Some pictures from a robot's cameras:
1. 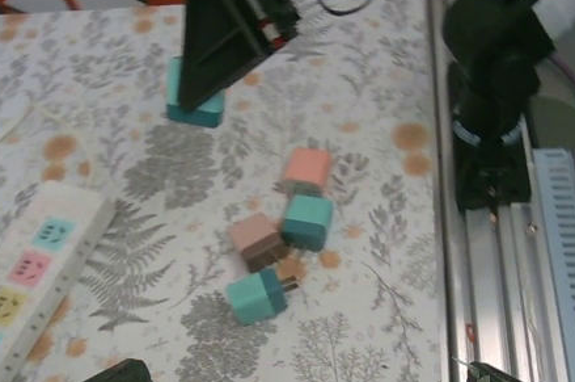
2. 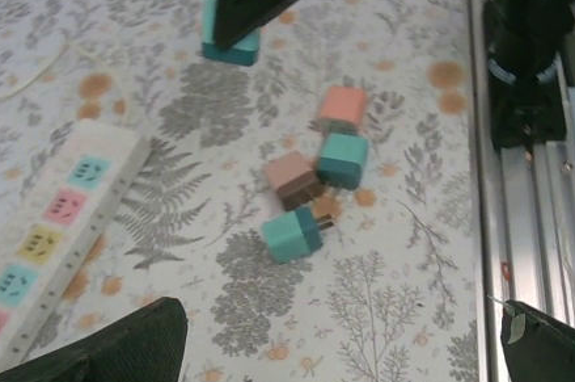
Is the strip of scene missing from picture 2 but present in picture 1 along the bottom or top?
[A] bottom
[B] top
B
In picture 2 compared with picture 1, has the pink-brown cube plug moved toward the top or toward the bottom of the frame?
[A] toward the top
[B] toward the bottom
A
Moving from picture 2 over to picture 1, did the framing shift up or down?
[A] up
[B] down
A
